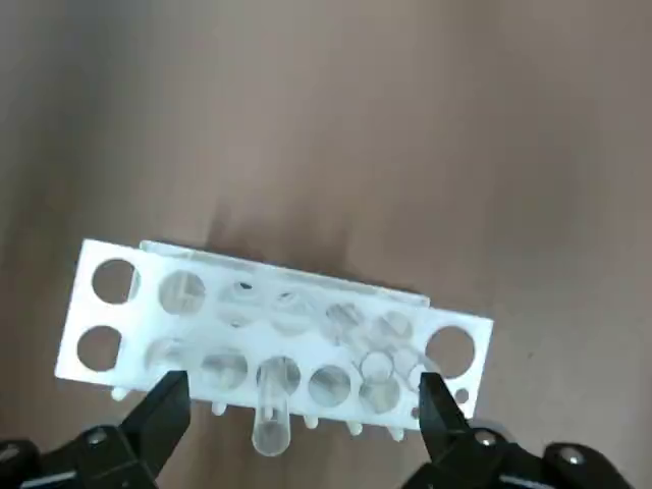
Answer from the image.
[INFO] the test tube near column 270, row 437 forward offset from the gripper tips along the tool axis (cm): 0.6
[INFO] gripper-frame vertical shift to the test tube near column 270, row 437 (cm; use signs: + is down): 3.0
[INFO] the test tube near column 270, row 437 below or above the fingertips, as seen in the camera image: below
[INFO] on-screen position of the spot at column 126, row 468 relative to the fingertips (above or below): below
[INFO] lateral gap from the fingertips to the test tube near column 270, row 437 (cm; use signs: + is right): -1.6
